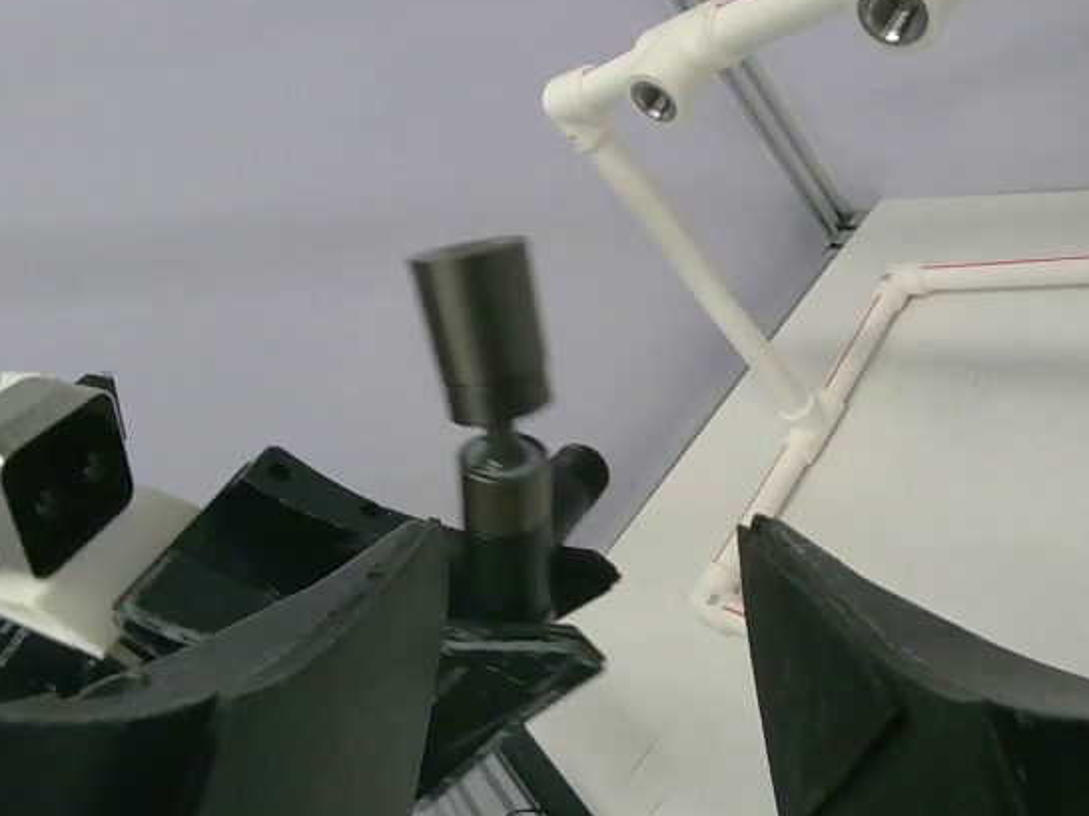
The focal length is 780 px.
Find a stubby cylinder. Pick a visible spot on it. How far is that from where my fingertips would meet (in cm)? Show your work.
Where the fingertips would meet: at (593, 536), depth ≈ 14.9 cm
Stubby cylinder: at (475, 290), depth ≈ 17.0 cm
Ahead = object depth - fingertip depth = 17.0 - 14.9 = 2.1 cm
Right of the fingertips ≈ -2.6 cm
Down from the fingertips ≈ -5.1 cm
Distance = √(ahead² + right² + down²) = √(2.1² + (-2.6)² + (-5.1)²) = 6.1 cm
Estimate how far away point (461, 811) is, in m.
0.723
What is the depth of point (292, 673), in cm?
7.7
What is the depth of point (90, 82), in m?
0.573
